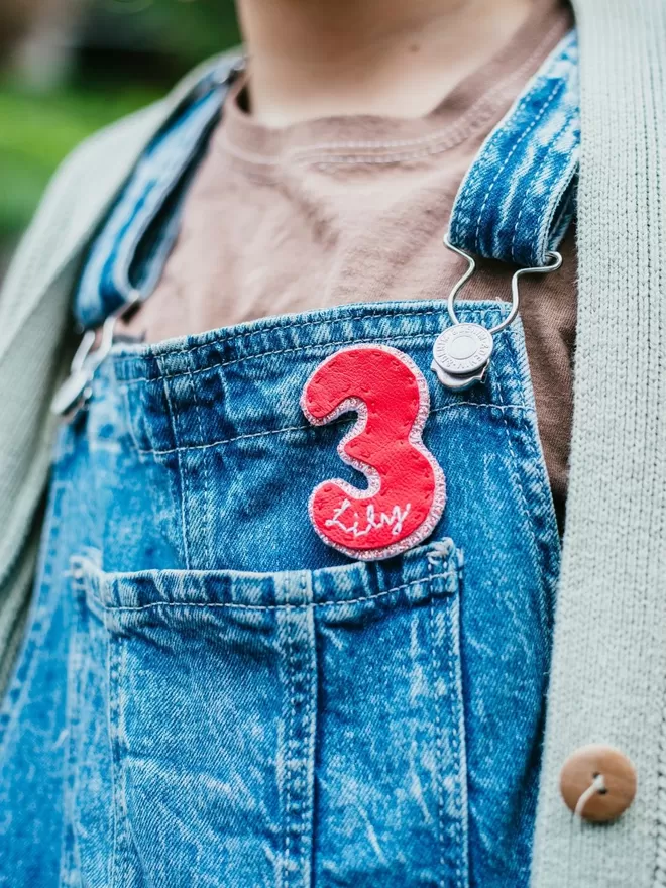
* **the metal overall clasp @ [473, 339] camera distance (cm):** 40.1
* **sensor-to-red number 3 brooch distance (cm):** 40.5
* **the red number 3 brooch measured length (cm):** 6.5
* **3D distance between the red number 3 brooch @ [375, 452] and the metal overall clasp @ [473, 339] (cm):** 4.5
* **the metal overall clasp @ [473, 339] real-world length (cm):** 5.2
